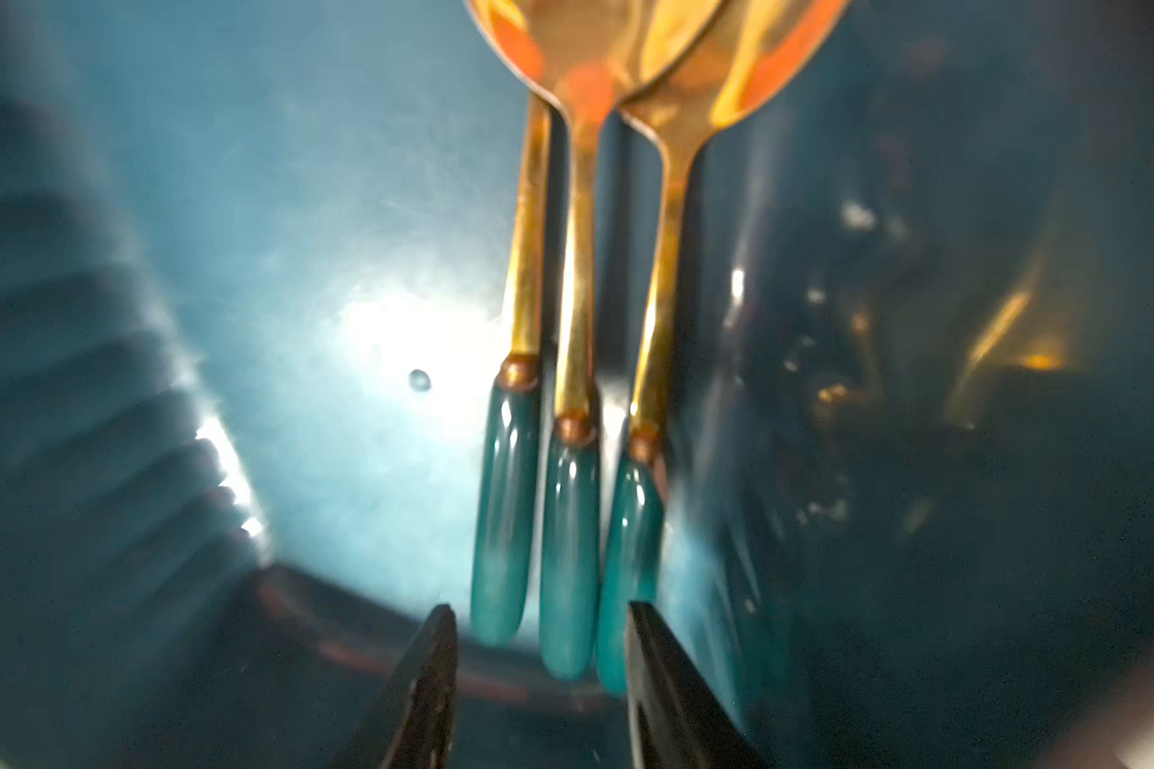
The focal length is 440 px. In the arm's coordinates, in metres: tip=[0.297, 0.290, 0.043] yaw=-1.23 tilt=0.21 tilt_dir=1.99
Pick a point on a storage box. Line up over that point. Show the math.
Storage box: at (328, 271)
Going straight down, the gripper lands at: (553, 578)
Error right in the image ~ -0.053 m
Error up in the image ~ 0.065 m
Image right, in the arm's axes = (cos(yaw), sin(yaw)) = (cos(-1.23), sin(-1.23)) = (0.334, -0.942)
Image up, in the arm's axes = (-sin(yaw), cos(yaw)) = (0.942, 0.334)
Move = error right * image right + error up * image up = -0.053 * (0.334, -0.942) + 0.065 * (0.942, 0.334) = (0.044, 0.072) m
Goal = tip + move = (0.297, 0.290) + (0.044, 0.072) = (0.341, 0.362) m
Distance to move = sqrt(0.044**2 + 0.072**2) = 0.084 m
Lined up before moving (within 0.02 m)? 0.084 >= 0.02, so no
